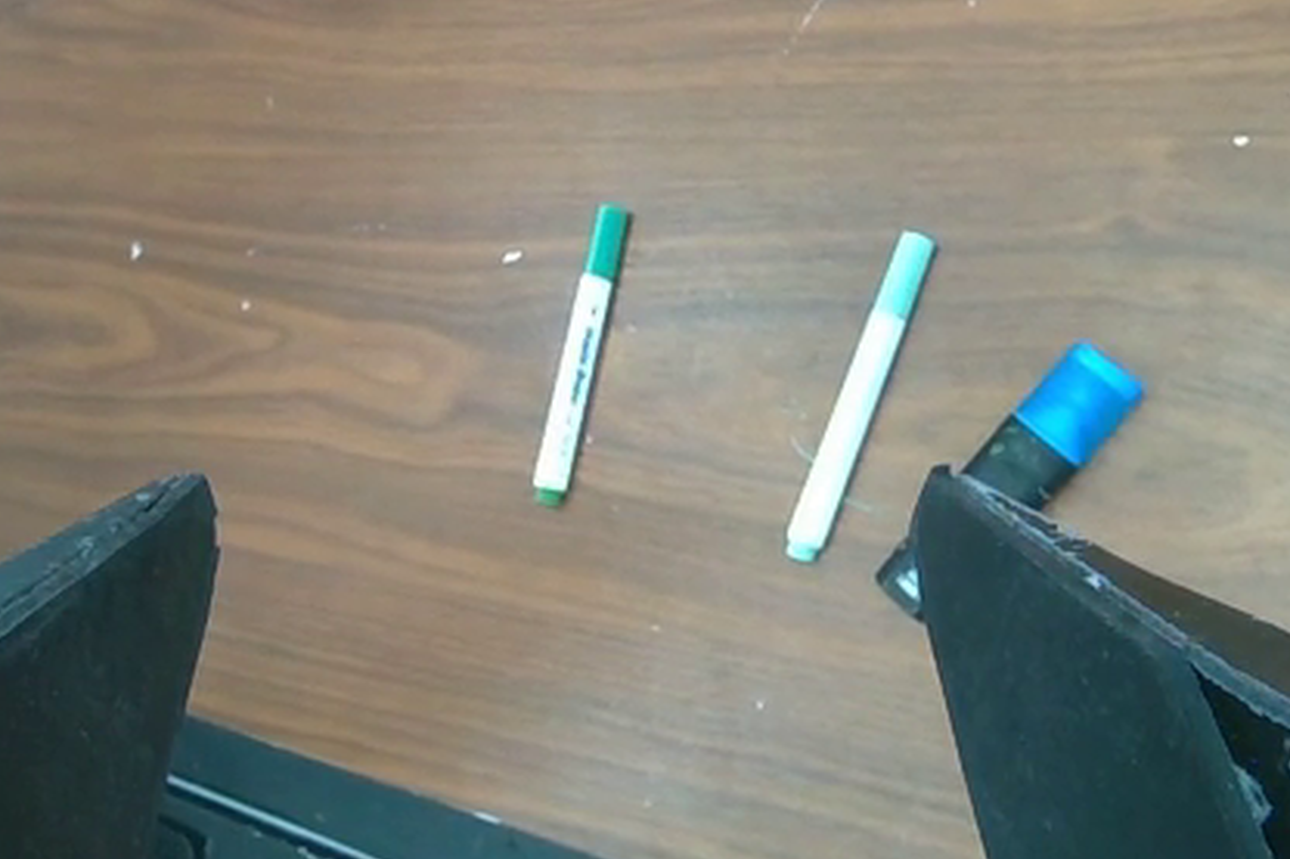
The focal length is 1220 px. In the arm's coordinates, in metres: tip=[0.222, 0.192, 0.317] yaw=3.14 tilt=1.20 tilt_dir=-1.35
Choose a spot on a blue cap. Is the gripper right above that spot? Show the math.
Blue cap: pixel (1086, 398)
Where the gripper would land: (1015, 618)
Error right in the picture ≈ 0.032 m
Error up in the picture ≈ 0.066 m
Picture right, in the arm's axes = (cos(yaw), sin(yaw)) = (cos(3.14), sin(3.14)) = (-1.000, 0.002)
Picture up, in the arm's axes = (-sin(yaw), cos(yaw)) = (-0.002, -1.000)
Move = error right · picture right + error up · picture up = 0.032 · (-1.000, 0.002) + 0.066 · (-0.002, -1.000) = (-0.032, -0.066) m
Goal = tip + move = (0.222, 0.192) + (-0.032, -0.066) = (0.190, 0.126) m
Length of the move = √((-0.032)² + (-0.066)²) = 0.073 m
Lined up (within 0.02 m)? 0.073 ≥ 0.02, so no
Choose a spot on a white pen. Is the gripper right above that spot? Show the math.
White pen: pixel (894, 305)
Where the gripper would land: (1015, 618)
Error right in the picture ≈ -0.028 m
Error up in the picture ≈ 0.109 m
Picture right, in the arm's axes = (cos(yaw), sin(yaw)) = (cos(3.14), sin(3.14)) = (-1.000, 0.002)
Picture up, in the arm's axes = (-sin(yaw), cos(yaw)) = (-0.002, -1.000)
Move = error right · picture right + error up · picture up = -0.028 · (-1.000, 0.002) + 0.109 · (-0.002, -1.000) = (0.028, -0.109) m
Goal = tip + move = (0.222, 0.192) + (0.028, -0.109) = (0.250, 0.083) m
Length of the move = √(0.028² + (-0.109)²) = 0.113 m
Lined up (within 0.02 m)? 0.113 ≥ 0.02, so no
